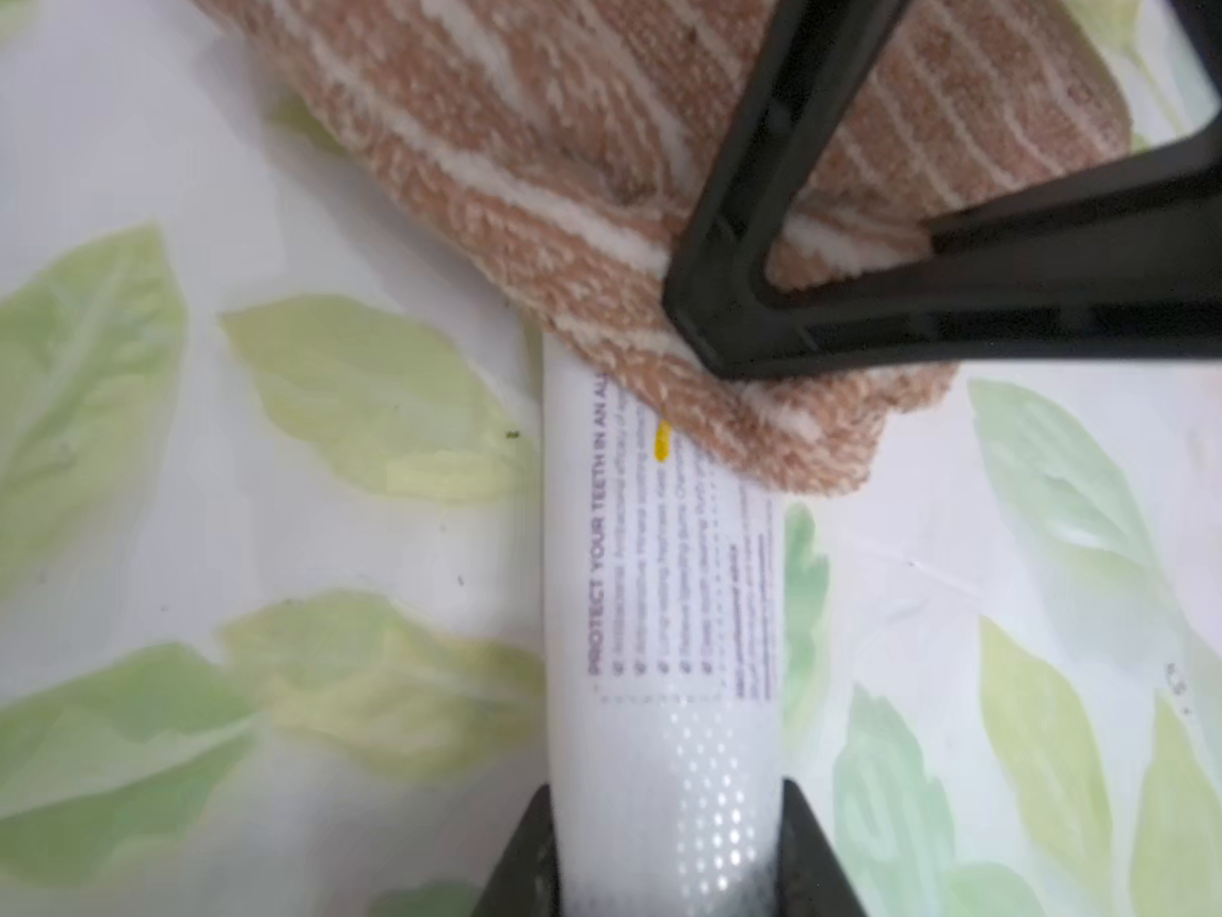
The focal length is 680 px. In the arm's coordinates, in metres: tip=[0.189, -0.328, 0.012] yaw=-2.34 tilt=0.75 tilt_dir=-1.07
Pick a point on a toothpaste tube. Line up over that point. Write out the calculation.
Toothpaste tube: pixel (658, 611)
Going straight down, the gripper lands at: (679, 829)
Offset right in the picture: about -0.007 m
Offset up in the picture: about 0.028 m
Picture right, in the arm's axes = (cos(yaw), sin(yaw)) = (cos(-2.34), sin(-2.34)) = (-0.696, -0.718)
Picture up, in the arm's axes = (-sin(yaw), cos(yaw)) = (0.718, -0.696)
Move = offset right * picture right + offset up * picture up = -0.007 * (-0.696, -0.718) + 0.028 * (0.718, -0.696) = (0.025, -0.014) m
Goal = tip + move = (0.189, -0.328) + (0.025, -0.014) = (0.214, -0.342) m
Length of the move = sqrt(0.025^2 + (-0.014)^2) = 0.029 m
Lined up before the move (within 0.02 m)? 0.029 >= 0.02, so no
